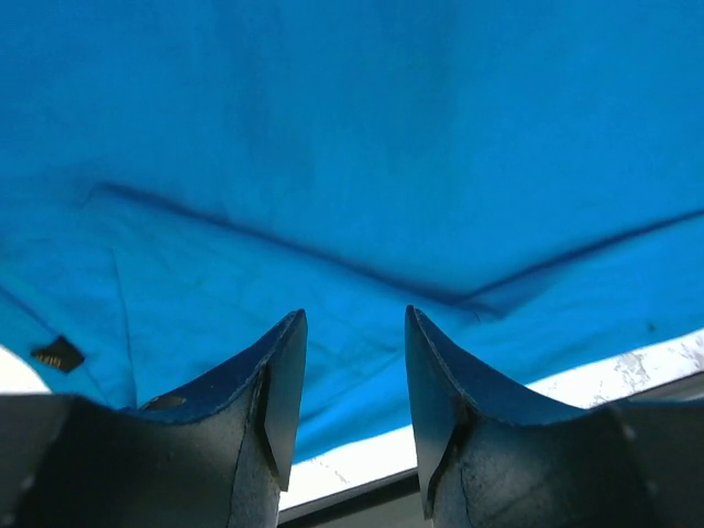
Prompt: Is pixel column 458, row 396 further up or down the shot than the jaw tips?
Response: down

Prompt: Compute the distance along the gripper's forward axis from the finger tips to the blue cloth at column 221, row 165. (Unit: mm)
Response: around 65 mm

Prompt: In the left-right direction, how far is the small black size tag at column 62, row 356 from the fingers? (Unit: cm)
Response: left 14.0 cm

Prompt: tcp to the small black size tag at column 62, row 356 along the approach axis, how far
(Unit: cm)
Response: around 1.6 cm

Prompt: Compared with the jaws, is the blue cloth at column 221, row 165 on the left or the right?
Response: left

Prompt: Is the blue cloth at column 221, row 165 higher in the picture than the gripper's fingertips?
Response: yes

